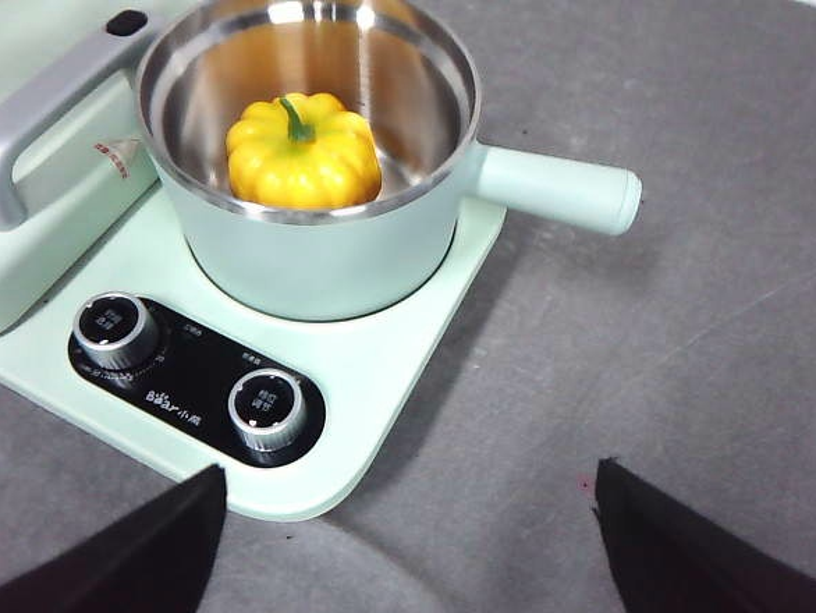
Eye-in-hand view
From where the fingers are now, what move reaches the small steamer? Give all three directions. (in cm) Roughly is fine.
4 to the left, 1 up, 16 forward

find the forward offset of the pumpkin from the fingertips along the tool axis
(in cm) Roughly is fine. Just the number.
22

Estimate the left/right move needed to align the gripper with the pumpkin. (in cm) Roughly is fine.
5 to the left

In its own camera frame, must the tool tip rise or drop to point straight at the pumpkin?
up

